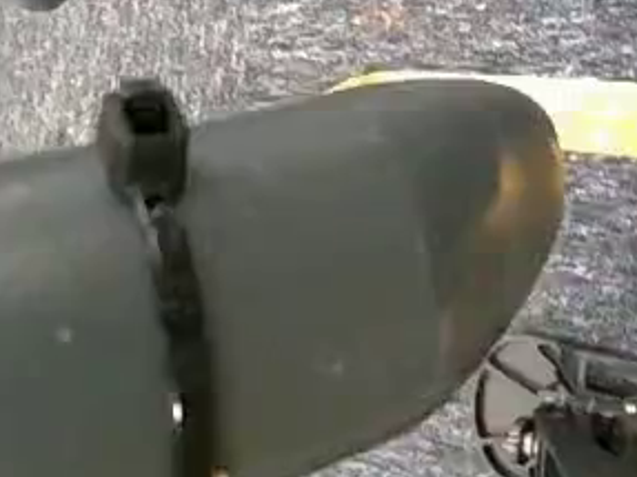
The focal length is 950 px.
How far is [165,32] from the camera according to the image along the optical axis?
76.7 cm

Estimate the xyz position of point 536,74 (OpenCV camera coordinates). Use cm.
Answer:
(13.2, -10.2, 60.6)

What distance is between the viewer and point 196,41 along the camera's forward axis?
75.0 cm

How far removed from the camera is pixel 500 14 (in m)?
0.614

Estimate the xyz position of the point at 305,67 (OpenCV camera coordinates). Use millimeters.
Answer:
(-11, -125, 696)

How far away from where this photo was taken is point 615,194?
1.925 ft

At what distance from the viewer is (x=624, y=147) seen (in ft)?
1.906

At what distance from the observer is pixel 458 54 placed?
63.2 cm

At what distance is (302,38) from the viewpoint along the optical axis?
0.696 m

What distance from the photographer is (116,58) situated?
800 mm

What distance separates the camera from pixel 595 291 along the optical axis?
59.9 cm
